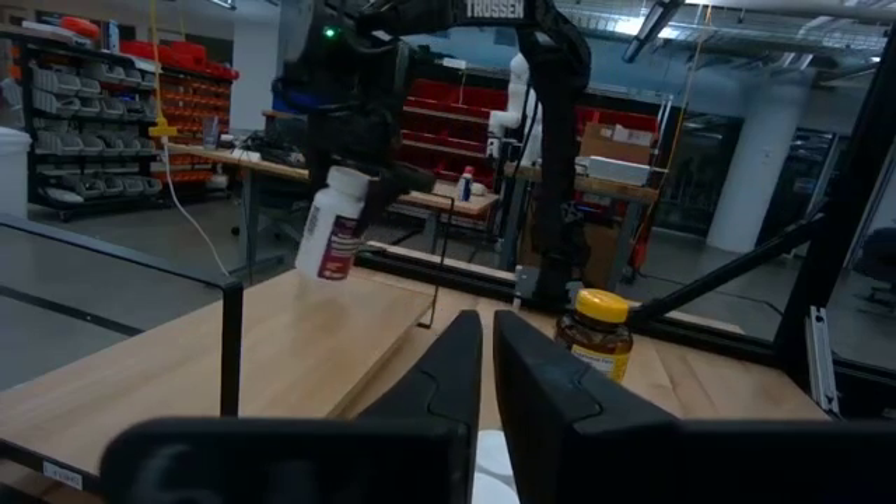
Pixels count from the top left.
Relative to my gripper, is the red label @ column 339, row 227 on the left or the right?
Left.
gripper pushed 0.77 meters where it points... still short of the red label @ column 339, row 227? Answer yes or no.
No.
